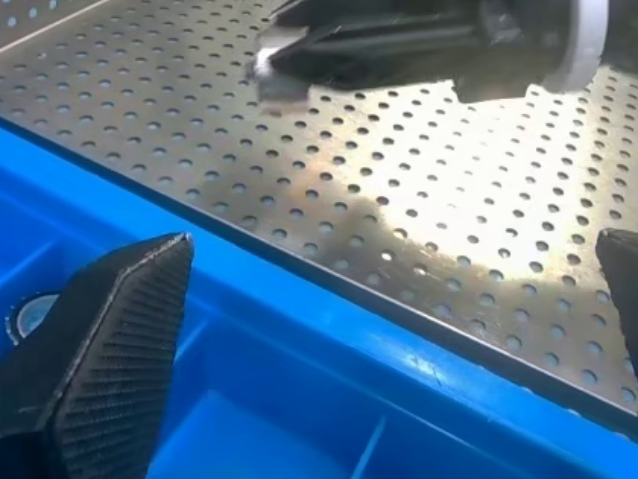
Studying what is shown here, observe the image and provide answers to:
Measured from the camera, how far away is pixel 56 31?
359 millimetres

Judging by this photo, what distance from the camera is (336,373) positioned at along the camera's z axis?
16.7 centimetres

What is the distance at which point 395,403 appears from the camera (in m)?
0.163

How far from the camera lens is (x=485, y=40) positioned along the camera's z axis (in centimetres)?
20.1

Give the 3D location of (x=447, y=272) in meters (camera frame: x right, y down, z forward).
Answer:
(0.055, 0.014, 0.258)

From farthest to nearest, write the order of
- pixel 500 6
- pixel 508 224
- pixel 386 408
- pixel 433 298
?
1. pixel 508 224
2. pixel 433 298
3. pixel 500 6
4. pixel 386 408

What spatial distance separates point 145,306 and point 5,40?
32.2cm

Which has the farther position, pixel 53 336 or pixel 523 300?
pixel 523 300

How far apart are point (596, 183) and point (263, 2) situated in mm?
260

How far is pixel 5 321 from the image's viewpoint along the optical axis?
18.1 centimetres

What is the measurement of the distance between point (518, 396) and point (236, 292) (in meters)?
0.080

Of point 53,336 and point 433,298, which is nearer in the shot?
point 53,336

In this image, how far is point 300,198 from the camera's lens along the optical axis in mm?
279

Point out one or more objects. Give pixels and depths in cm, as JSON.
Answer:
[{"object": "blue tray", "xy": [300, 437], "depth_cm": 19.5}]

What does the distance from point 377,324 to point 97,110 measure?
0.213 m

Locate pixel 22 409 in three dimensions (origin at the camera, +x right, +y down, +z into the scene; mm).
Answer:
(-30, 17, 62)

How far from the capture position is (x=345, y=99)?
0.343 metres

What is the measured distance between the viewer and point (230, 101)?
0.329 meters
